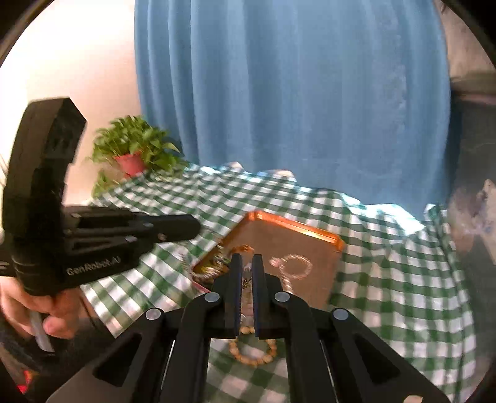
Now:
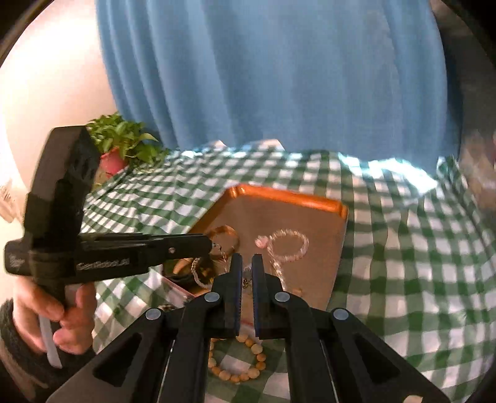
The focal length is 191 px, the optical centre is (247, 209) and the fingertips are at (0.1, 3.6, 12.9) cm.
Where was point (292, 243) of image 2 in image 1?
[299, 265]
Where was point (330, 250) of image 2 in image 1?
[327, 274]
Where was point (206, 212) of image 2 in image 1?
[230, 231]
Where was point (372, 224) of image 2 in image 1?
[361, 257]
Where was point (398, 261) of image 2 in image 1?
[378, 288]
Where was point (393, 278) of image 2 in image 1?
[372, 299]
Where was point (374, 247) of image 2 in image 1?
[360, 275]
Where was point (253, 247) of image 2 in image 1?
[268, 265]
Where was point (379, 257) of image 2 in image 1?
[363, 283]
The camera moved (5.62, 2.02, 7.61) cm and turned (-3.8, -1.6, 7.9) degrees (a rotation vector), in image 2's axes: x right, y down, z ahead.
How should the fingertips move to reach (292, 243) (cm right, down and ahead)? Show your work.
In image 1: (299, 265)
Lens distortion: too large to triangulate
Depth: about 28.3 cm
Right of the camera: about 7.0 cm
Down from the camera: about 5.1 cm
From the fingertips = (right, down, depth) - fingertips = (7.0, 5.1, 28.3) - (0.1, 3.6, 12.9) = (6.9, 1.5, 15.4) cm
If I closed now, would that point be between the fingertips? no
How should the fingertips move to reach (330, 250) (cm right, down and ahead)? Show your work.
In image 1: (327, 274)
Lens distortion: too large to triangulate
Depth: about 25.8 cm
Right of the camera: about 12.3 cm
Down from the camera: about 6.0 cm
From the fingertips = (right, down, depth) - fingertips = (12.3, 6.0, 25.8) - (0.1, 3.6, 12.9) = (12.2, 2.4, 12.9) cm
If I closed now, would that point be between the fingertips? no
